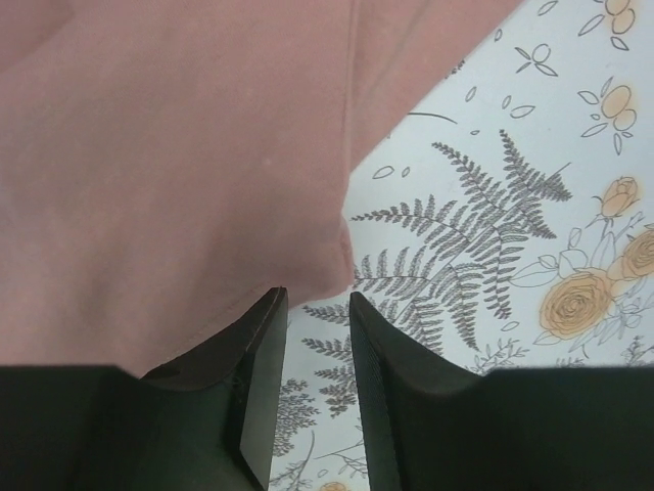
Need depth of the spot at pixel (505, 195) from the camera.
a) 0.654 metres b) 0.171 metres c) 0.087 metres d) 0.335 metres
b
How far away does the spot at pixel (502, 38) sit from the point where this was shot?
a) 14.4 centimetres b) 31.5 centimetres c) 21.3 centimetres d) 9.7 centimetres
a
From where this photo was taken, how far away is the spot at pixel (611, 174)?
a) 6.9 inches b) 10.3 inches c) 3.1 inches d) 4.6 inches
a
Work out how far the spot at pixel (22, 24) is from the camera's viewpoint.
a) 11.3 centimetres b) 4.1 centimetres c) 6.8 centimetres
a
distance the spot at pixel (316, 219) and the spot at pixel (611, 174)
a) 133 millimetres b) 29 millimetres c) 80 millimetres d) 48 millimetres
a
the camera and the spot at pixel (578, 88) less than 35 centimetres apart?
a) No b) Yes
b
